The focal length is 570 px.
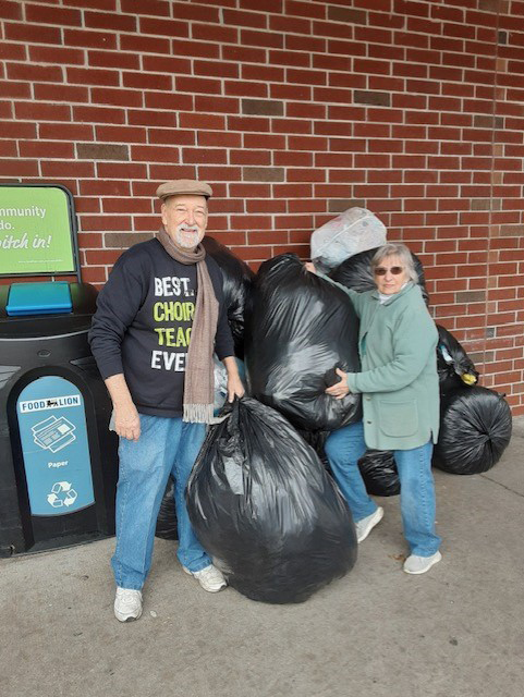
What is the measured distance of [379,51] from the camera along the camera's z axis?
3.66 metres

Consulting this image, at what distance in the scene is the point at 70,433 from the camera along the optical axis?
248cm

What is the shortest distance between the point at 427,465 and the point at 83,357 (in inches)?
60.3

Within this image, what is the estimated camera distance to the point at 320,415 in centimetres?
248

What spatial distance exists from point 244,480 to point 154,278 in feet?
2.65

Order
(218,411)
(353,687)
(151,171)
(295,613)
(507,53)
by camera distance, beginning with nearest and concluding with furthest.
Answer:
(353,687) < (295,613) < (218,411) < (151,171) < (507,53)

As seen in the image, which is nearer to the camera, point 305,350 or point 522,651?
point 522,651

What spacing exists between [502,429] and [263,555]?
6.49ft

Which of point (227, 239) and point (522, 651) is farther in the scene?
point (227, 239)

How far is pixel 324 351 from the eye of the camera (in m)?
2.52

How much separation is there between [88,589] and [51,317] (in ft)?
3.78

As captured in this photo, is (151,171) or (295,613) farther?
(151,171)

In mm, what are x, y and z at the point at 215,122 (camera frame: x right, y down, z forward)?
(-272, -1314, 3297)

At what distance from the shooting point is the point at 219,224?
3410 millimetres

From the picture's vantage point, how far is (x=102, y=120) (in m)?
3.05

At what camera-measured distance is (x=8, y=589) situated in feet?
7.72

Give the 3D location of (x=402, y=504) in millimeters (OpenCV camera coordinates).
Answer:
(602, 670, 2430)

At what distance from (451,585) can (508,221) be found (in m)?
2.93

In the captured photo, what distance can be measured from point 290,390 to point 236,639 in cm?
99

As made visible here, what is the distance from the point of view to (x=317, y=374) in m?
2.49

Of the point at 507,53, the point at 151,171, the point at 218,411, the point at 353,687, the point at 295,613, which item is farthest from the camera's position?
the point at 507,53

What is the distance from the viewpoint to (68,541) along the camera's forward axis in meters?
2.63

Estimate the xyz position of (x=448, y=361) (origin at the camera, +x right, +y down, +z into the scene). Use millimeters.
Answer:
(1075, 72, 3273)
